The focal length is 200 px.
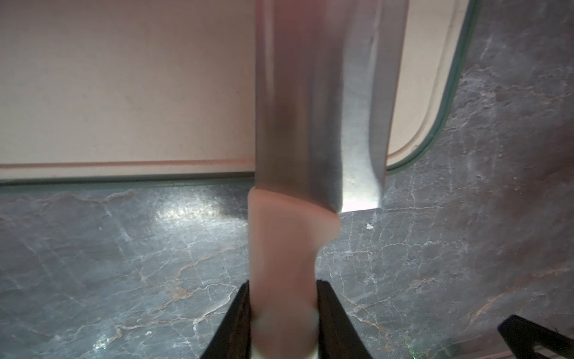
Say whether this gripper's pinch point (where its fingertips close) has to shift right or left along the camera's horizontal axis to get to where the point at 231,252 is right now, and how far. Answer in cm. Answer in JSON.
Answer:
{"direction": "left", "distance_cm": 3.5}

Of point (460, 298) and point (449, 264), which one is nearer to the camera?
point (449, 264)

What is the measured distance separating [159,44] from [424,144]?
5.65 inches

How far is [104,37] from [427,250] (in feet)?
0.768

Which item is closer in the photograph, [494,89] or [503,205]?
[494,89]

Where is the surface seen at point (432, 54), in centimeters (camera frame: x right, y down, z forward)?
(7.6, -5.9, 10.4)

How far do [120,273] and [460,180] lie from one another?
0.236 m

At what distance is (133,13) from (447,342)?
1.219ft

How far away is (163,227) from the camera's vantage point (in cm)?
11.6

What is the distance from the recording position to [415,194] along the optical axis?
5.66 inches

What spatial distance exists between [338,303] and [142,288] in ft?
0.406

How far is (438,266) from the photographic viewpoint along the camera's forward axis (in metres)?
0.177

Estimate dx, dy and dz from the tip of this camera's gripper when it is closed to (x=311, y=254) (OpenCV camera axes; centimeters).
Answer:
(0.9, -2.4, -2.2)

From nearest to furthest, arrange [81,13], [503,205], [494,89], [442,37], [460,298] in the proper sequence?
1. [81,13]
2. [442,37]
3. [494,89]
4. [503,205]
5. [460,298]

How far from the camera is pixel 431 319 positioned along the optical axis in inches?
8.10

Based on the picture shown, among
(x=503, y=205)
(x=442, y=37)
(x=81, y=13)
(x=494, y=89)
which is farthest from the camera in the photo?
(x=503, y=205)

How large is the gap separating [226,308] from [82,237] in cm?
9.7

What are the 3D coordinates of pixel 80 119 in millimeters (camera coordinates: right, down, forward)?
(-87, -23, 85)

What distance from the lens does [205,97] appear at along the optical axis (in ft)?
0.298

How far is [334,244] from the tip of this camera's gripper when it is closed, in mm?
61

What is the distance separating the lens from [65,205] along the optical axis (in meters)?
0.102

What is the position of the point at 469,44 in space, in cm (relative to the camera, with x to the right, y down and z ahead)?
(9.7, -6.6, 10.5)

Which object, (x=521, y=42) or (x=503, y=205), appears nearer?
(x=521, y=42)

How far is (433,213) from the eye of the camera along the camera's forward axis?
0.154 m

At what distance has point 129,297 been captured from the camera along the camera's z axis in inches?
5.04

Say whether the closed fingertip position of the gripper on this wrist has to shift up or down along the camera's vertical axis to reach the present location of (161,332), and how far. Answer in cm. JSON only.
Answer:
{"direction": "down", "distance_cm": 5.3}

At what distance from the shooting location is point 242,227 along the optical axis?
0.413ft
